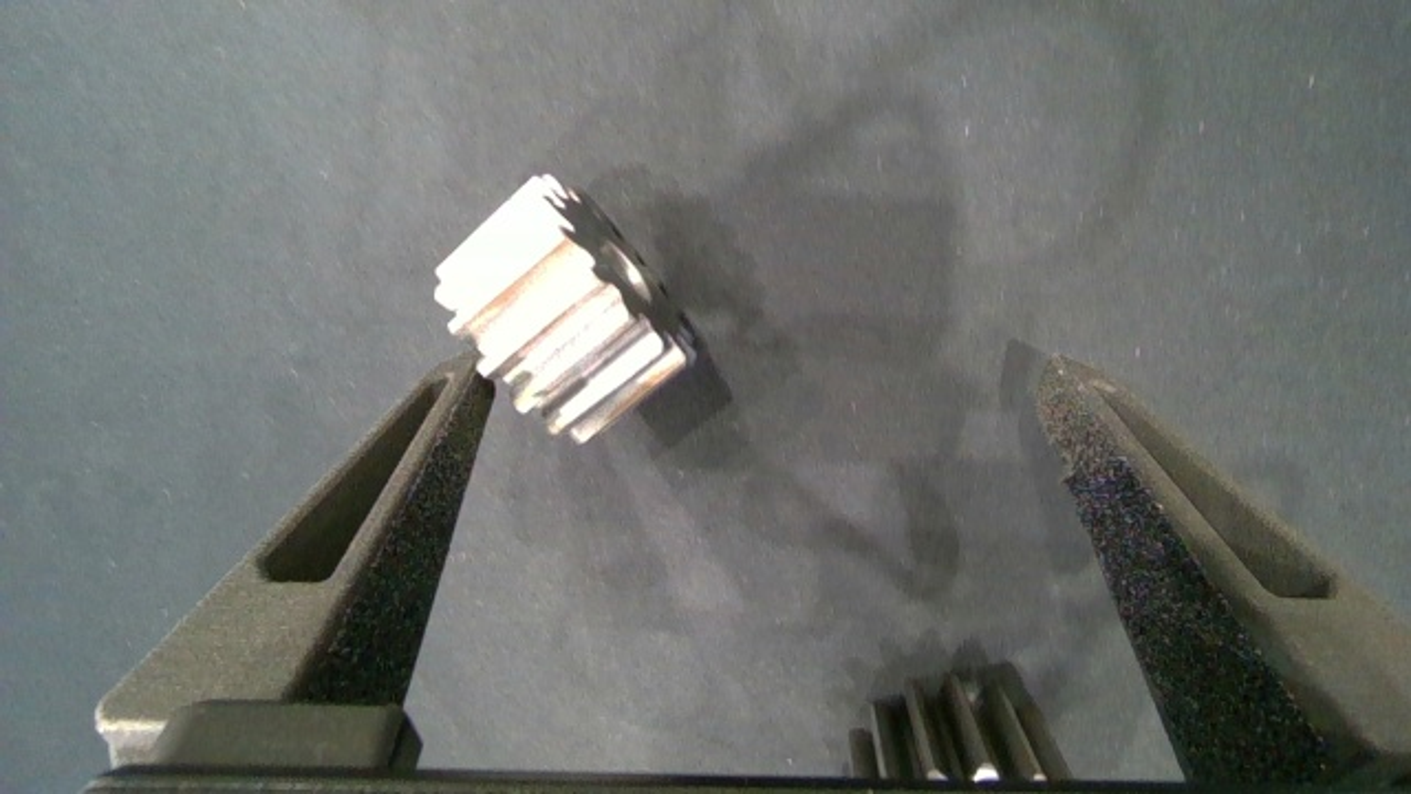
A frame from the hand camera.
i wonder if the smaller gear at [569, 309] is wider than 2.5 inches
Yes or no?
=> no
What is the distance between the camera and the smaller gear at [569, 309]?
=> The smaller gear at [569, 309] sits about 11 centimeters away.
